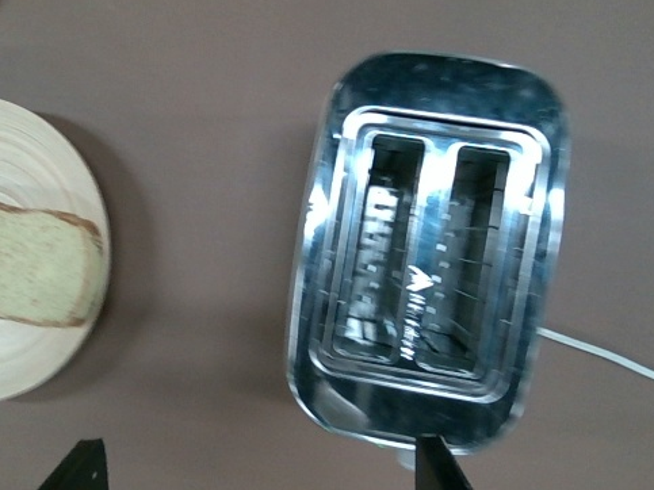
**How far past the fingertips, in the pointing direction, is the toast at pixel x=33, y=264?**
About 34.2 centimeters.

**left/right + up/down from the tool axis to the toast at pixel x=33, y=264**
Left by 23.8 centimeters; up by 1.2 centimeters.

